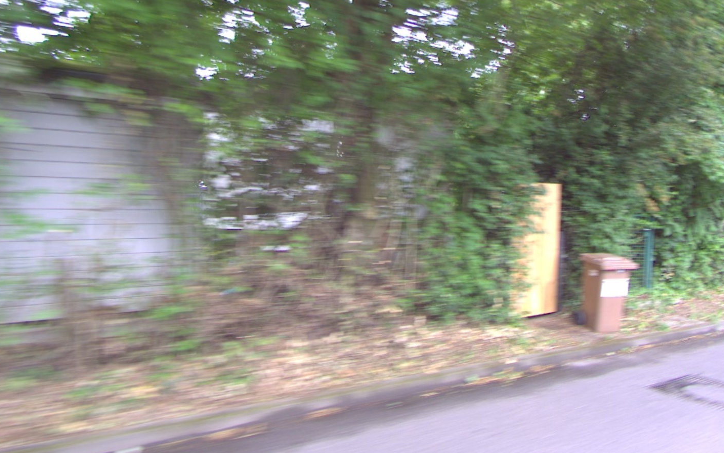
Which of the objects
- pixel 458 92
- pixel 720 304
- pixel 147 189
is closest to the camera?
pixel 147 189

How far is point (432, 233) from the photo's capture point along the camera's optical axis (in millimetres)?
5914

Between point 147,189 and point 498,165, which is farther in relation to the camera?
point 498,165

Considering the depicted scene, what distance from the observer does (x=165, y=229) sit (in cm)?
470

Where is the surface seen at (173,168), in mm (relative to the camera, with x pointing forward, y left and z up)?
(3930, 1498, 443)

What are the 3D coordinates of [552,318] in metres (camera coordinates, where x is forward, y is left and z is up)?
(6.91, -2.55, -1.18)

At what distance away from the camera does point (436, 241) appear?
5.93 metres

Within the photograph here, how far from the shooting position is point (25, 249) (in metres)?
4.18

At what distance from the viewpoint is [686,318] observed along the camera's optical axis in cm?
732

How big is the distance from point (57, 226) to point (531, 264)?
5608 millimetres

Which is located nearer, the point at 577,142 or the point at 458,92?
the point at 458,92

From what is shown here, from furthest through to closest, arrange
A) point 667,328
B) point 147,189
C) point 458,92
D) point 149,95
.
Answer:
point 667,328
point 458,92
point 149,95
point 147,189

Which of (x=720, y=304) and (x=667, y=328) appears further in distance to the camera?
(x=720, y=304)

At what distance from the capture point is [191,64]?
3.50 metres

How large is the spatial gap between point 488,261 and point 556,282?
2012 mm

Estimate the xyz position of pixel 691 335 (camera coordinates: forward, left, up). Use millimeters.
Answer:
(6777, -4276, -1363)

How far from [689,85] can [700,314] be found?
3.16 meters

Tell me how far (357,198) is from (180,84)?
7.43 feet

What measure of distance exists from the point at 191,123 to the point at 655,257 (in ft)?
26.8

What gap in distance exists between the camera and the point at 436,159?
20.6ft

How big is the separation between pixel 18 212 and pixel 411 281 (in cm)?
390

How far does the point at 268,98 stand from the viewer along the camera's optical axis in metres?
4.53

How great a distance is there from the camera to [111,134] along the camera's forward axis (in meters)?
3.72
